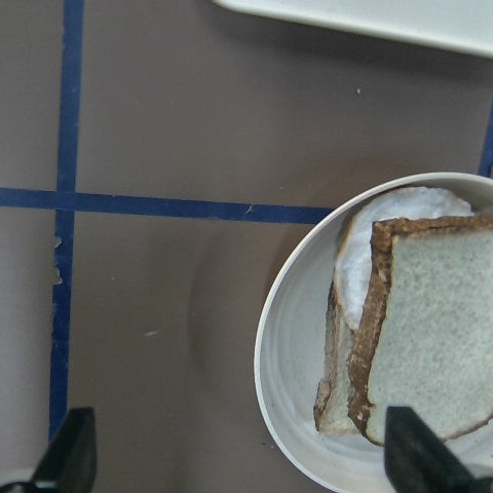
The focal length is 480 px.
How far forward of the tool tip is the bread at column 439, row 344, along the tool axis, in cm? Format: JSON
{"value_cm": 9.0}

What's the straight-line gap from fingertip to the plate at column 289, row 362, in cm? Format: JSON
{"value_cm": 12.8}

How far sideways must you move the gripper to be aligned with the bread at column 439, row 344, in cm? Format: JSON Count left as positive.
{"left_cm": -11.4}

